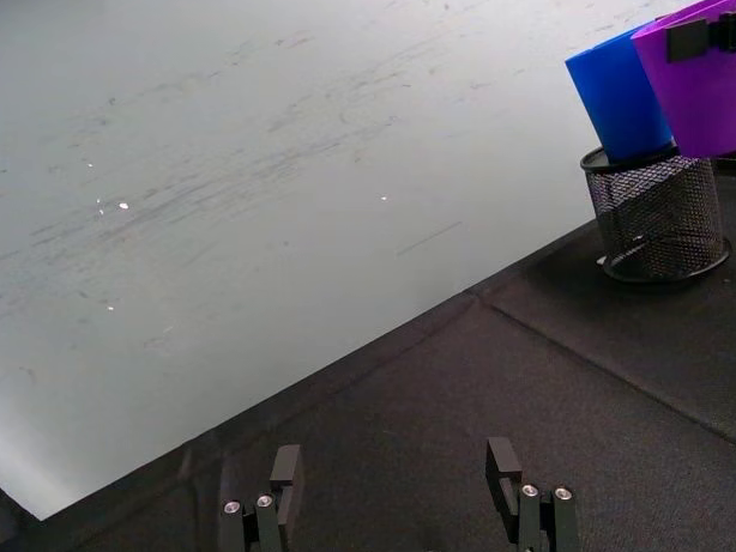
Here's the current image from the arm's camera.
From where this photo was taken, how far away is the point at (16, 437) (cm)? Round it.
66 cm

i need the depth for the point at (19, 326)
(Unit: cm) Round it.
61 cm

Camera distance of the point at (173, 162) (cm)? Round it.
60 cm

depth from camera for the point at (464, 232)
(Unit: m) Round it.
0.76 m

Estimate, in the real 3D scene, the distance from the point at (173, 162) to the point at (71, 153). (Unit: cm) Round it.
11 cm

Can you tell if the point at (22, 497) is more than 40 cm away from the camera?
yes

